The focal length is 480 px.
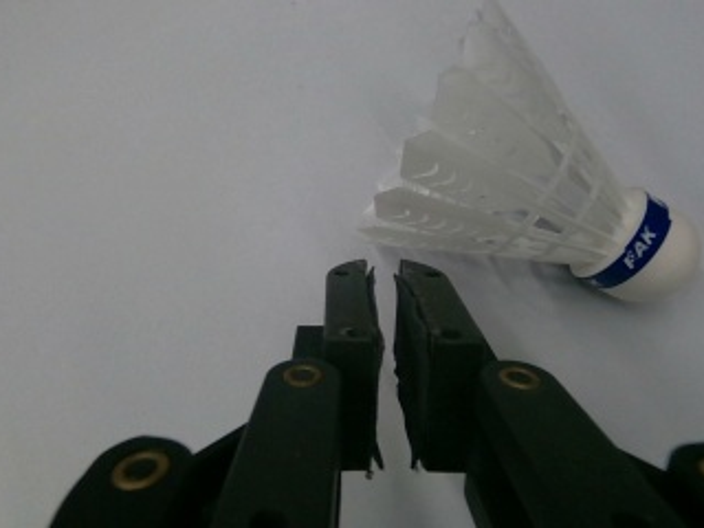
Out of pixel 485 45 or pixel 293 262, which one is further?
pixel 293 262

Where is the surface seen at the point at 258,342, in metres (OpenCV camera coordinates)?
(-0.026, 0.022, 0.133)

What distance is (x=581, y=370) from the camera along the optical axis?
12.3 centimetres

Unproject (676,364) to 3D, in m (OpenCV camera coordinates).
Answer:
(0.081, 0.025, 0.122)

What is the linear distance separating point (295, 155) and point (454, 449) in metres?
0.108

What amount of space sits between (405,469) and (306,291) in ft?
0.176

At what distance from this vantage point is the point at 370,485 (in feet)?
0.388

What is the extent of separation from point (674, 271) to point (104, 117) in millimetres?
181

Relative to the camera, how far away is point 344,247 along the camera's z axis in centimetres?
14.1

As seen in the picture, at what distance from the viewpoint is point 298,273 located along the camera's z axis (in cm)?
13.9

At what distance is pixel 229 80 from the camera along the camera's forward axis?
0.167m

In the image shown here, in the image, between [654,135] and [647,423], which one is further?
[654,135]

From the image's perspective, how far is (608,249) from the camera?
116mm

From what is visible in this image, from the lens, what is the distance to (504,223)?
4.33 inches

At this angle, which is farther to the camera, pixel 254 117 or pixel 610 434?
pixel 254 117

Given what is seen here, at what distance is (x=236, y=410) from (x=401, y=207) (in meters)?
0.070

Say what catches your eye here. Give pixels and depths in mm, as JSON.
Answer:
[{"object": "shuttlecock", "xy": [540, 192], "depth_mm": 107}]

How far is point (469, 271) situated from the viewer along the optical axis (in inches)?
5.35
